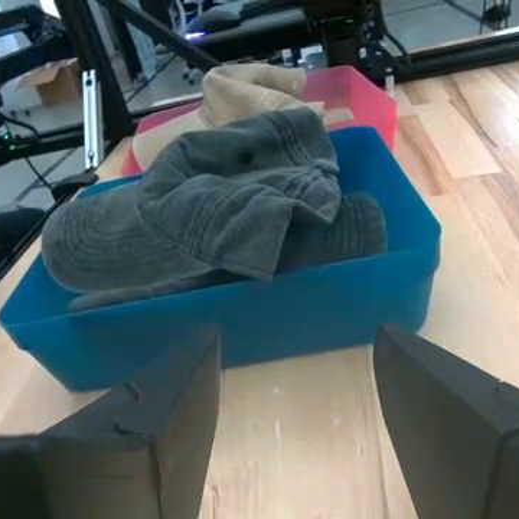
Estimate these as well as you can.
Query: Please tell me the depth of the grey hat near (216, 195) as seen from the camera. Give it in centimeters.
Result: ~25.4 cm
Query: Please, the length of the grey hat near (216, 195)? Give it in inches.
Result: ~7.7 in
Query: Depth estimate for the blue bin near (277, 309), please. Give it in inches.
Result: ~9.8 in
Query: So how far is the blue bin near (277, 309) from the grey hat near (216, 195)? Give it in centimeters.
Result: ~7.0 cm
